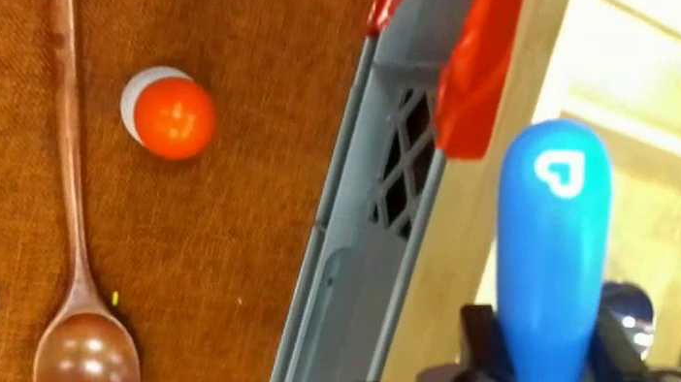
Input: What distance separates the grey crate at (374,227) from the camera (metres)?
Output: 0.313 metres
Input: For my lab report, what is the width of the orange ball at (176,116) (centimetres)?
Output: 3.1 centimetres
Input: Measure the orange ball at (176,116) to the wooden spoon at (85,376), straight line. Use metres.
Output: 0.128 metres
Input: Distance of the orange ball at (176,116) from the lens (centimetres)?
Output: 26.7 centimetres
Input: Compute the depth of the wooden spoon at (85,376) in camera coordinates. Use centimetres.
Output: 31.5 centimetres
